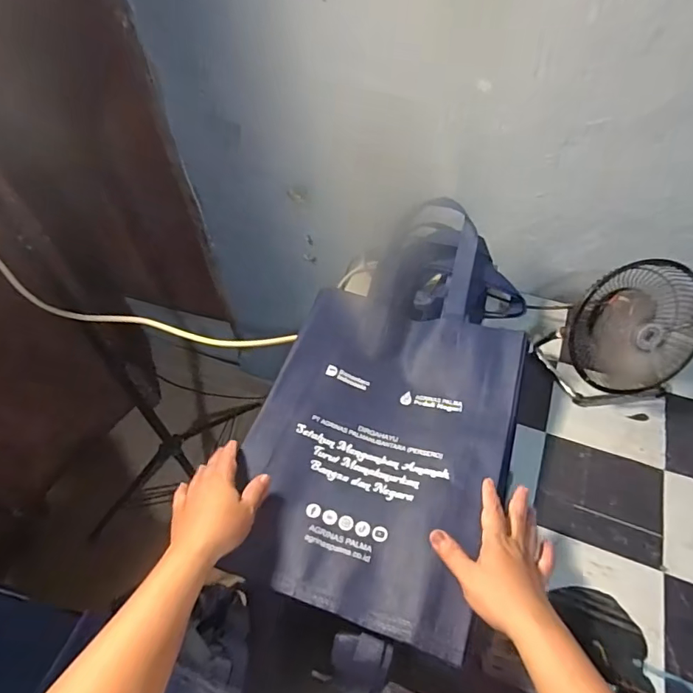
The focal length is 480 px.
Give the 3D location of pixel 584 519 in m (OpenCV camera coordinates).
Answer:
(0.281, 0.203, 0.568)

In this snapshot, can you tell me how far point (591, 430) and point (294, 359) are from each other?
0.403 metres

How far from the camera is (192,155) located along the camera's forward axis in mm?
1015

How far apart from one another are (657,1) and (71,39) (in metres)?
1.390

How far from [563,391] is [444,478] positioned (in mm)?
241

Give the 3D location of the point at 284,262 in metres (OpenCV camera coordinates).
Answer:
(-0.161, -0.216, 1.246)

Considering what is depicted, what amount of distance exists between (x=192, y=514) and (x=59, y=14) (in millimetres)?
1428

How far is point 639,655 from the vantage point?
0.479 metres

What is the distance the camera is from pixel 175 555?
429 millimetres

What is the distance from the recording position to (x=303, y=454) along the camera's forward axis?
0.582 metres

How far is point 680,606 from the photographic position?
1.658 ft

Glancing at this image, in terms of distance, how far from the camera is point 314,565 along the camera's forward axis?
1.651 ft

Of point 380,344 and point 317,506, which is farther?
point 380,344

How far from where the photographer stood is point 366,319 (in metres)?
0.687

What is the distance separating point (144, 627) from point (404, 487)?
295mm

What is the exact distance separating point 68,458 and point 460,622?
1406 millimetres

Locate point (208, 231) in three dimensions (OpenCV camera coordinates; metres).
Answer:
(-0.334, -0.279, 1.166)

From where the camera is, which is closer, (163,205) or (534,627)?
(534,627)

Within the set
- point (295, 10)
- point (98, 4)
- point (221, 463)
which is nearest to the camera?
point (221, 463)

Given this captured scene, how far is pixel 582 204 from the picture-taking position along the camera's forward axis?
0.745 metres

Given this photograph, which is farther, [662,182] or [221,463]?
[662,182]

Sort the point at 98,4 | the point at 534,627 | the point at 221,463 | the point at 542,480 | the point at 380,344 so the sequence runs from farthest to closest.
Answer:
the point at 98,4 → the point at 380,344 → the point at 542,480 → the point at 221,463 → the point at 534,627

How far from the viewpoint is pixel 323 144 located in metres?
0.889
